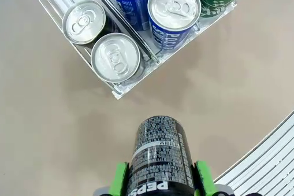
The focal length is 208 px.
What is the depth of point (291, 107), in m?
0.35
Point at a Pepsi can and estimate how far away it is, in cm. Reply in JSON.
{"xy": [161, 167], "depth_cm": 12.2}
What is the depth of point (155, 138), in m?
0.15
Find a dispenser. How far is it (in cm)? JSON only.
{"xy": [117, 91], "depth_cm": 32.6}
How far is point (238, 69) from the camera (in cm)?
33.5
